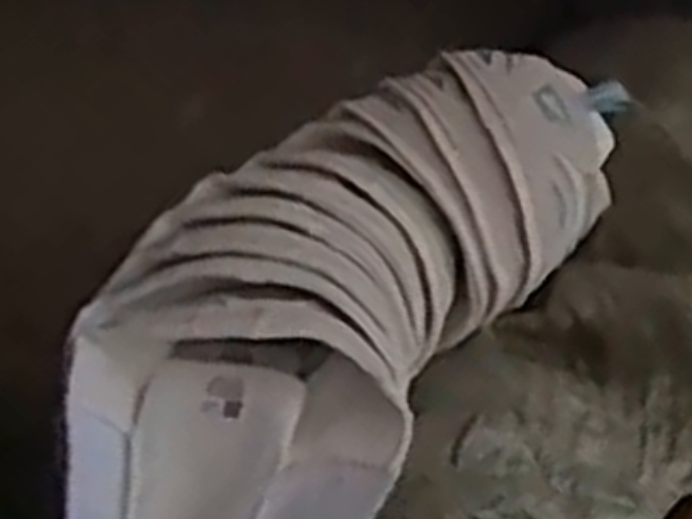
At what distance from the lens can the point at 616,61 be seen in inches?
39.55

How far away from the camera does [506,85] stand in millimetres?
810

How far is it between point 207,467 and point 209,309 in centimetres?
8.1

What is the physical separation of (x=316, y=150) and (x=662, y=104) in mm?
253

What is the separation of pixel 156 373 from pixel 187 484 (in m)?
0.061

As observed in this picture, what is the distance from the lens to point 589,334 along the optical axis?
812 mm

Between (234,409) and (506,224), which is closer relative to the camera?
(234,409)

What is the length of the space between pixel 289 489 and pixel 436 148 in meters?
0.229

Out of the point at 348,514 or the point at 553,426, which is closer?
the point at 348,514

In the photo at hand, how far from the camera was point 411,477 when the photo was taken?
69.1cm

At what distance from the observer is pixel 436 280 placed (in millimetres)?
790

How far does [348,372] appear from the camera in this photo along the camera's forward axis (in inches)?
28.68

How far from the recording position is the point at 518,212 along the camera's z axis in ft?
2.586

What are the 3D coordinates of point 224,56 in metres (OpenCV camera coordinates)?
(-0.177, -0.300, 1.999)

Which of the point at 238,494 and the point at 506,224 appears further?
the point at 506,224

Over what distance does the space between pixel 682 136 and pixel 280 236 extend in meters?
0.294

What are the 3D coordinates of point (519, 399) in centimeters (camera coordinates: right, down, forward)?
(9.7, 7.8, 74.4)

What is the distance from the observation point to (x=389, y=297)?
74.9 cm

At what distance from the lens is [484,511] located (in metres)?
0.678

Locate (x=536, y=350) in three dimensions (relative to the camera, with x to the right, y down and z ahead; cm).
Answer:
(11.8, 5.6, 82.4)

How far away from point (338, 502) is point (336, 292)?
4.61 inches
